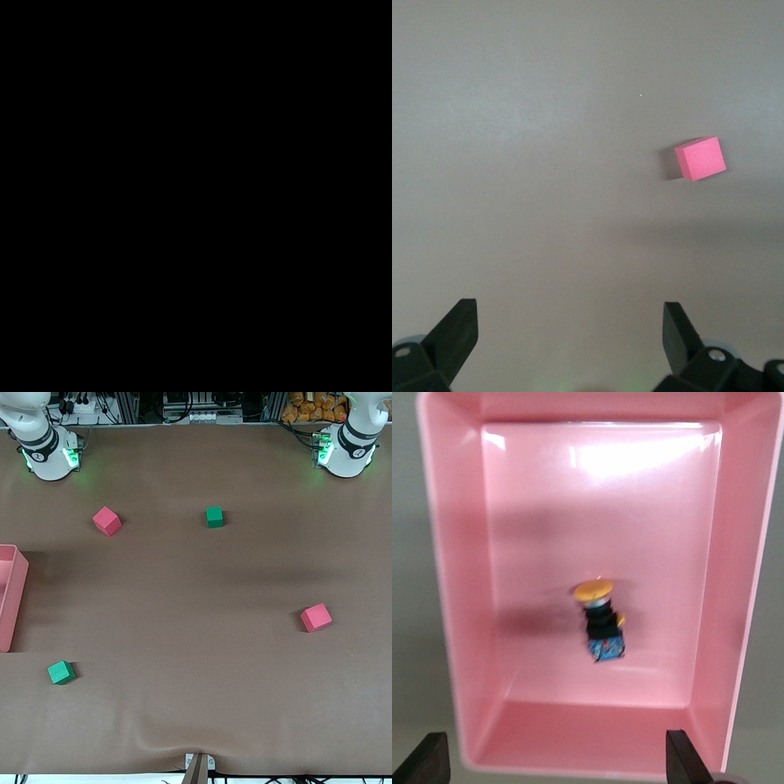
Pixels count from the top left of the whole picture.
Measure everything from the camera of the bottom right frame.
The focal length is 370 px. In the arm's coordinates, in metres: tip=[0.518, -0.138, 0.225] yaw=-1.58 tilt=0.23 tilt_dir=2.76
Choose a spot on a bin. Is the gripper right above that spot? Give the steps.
Bin: pixel (757, 564)
Going straight down, the gripper lands at: (585, 599)
Gap right in the image ≈ 0.129 m
Gap up in the image ≈ 0.049 m
Image right, in the arm's axes = (cos(yaw), sin(yaw)) = (cos(-1.58), sin(-1.58)) = (-0.009, -1.000)
Image up, in the arm's axes = (-sin(yaw), cos(yaw)) = (1.000, -0.009)
Move = gap right × image right + gap up × image up = 0.129 × (-0.009, -1.000) + 0.049 × (1.000, -0.009) = (0.048, -0.129) m
Target = tip + move = (0.518, -0.138) + (0.048, -0.129) = (0.566, -0.267) m
Distance to move = √(0.048² + (-0.129)²) = 0.138 m
Lined up (within 0.02 m)? 0.138 ≥ 0.02, so no
